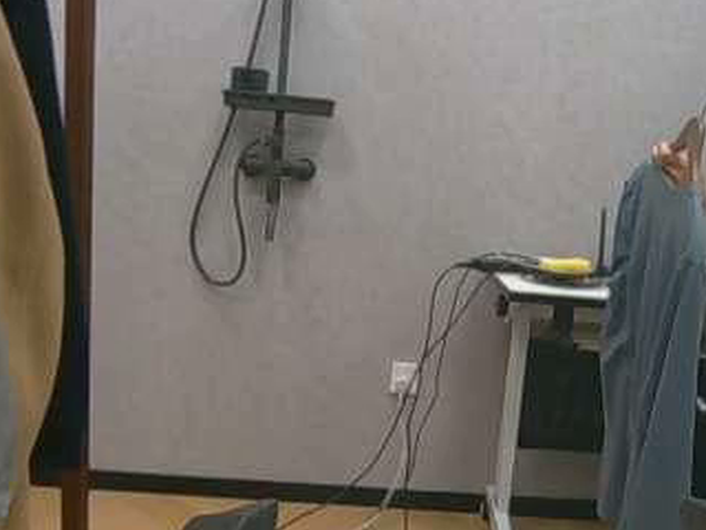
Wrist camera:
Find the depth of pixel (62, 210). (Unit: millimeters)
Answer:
1078 millimeters.
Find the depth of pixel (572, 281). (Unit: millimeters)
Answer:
2024 millimeters.
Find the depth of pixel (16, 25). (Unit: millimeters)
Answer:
1050 millimeters.
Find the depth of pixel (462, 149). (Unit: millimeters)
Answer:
2364 millimeters.
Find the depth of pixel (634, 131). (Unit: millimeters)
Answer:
2345 millimeters.
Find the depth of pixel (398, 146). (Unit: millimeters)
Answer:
2368 millimeters.
